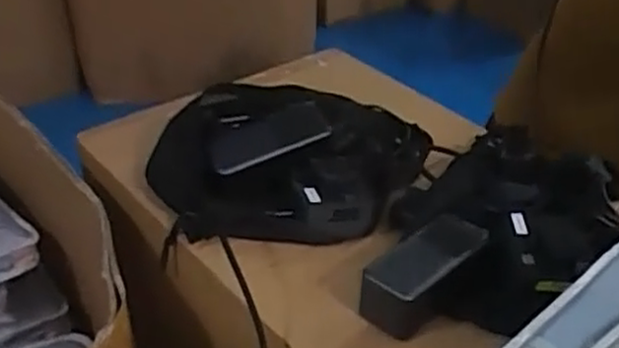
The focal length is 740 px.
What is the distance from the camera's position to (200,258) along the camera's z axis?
0.722 m

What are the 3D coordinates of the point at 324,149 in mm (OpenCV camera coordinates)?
(17, -27, 810)

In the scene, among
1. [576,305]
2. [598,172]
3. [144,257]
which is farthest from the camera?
[144,257]

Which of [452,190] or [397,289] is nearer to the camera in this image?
[397,289]

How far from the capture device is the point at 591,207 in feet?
2.344

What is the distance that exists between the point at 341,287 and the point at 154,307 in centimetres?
22.7

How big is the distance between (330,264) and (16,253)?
1.470 feet

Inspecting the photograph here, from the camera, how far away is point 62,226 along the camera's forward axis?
969 millimetres

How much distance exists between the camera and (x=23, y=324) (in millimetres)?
961

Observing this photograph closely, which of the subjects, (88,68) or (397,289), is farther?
(88,68)

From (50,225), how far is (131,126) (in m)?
0.197

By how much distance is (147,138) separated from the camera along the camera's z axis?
88.3 cm

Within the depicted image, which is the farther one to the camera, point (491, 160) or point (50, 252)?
point (50, 252)

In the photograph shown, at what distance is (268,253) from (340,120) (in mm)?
205

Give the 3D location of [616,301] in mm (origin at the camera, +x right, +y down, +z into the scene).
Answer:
(193, 80, 462)

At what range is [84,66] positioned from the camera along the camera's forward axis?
2.372 meters

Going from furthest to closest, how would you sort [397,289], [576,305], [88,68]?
[88,68]
[397,289]
[576,305]

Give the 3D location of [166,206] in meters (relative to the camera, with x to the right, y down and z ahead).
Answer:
(-0.148, 0.034, 0.767)

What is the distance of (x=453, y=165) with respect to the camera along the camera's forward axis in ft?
2.593

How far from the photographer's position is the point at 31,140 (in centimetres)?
90.1

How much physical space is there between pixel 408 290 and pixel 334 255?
11.7cm

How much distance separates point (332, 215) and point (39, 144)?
38.6 cm

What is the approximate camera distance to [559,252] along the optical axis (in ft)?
2.184
